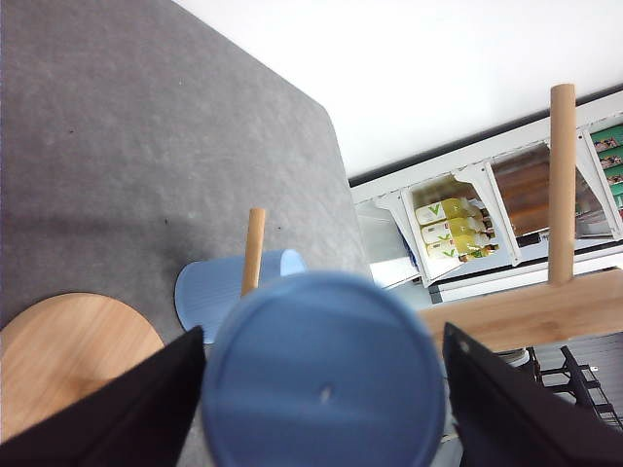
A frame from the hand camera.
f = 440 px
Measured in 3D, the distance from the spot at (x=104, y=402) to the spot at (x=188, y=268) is 0.37 m.
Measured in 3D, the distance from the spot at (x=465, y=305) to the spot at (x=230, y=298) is 0.24 m.
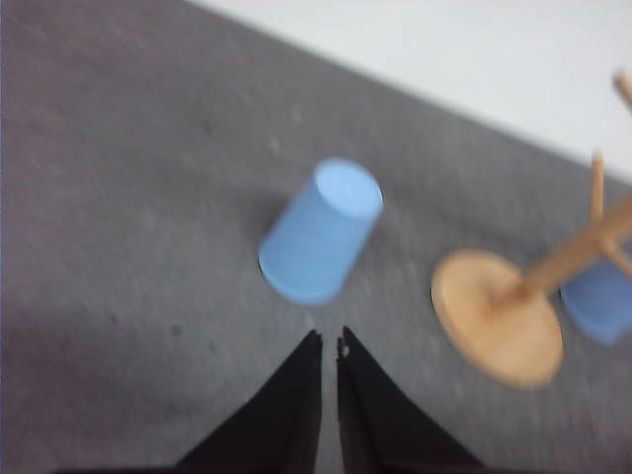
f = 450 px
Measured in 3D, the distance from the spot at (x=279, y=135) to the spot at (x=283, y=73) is 0.14 m.
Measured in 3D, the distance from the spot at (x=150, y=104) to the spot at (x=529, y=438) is 0.49 m.
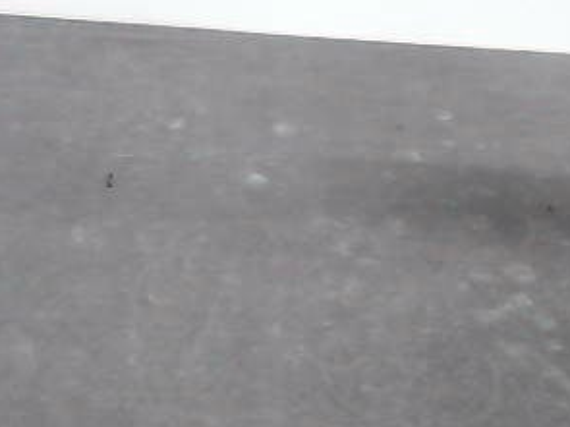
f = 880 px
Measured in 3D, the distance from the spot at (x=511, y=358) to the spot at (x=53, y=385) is 0.18 m.
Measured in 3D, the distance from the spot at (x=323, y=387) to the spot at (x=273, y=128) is 0.25 m.
